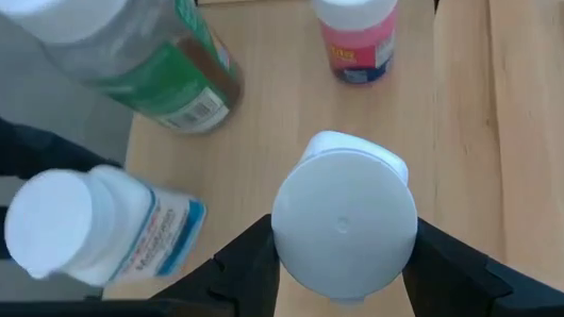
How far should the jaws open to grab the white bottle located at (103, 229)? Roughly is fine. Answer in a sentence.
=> A gripper closing on the white bottle located at (103, 229) needs an opening of about 5 centimetres.
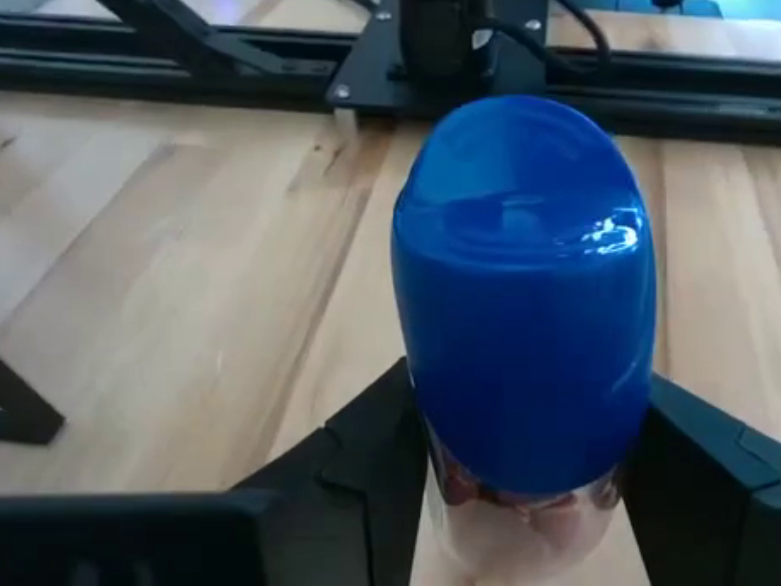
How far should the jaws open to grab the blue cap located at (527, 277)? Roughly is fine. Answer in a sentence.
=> A gripper closing on the blue cap located at (527, 277) needs an opening of about 3 centimetres.
